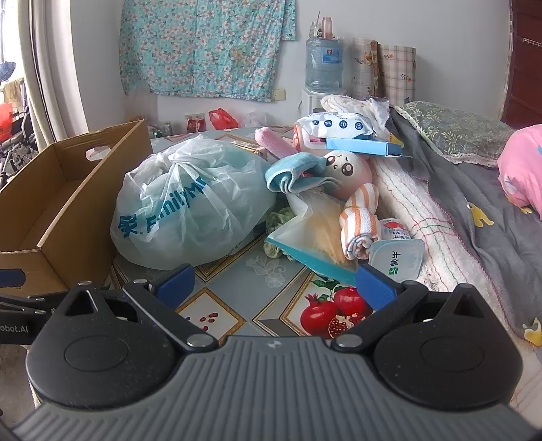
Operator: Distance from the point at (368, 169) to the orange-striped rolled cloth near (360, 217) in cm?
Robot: Approximately 14.4 cm.
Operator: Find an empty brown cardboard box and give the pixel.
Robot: (68, 189)
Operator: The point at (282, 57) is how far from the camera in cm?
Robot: Approximately 168.9 cm.
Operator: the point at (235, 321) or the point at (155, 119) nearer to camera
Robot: The point at (235, 321).
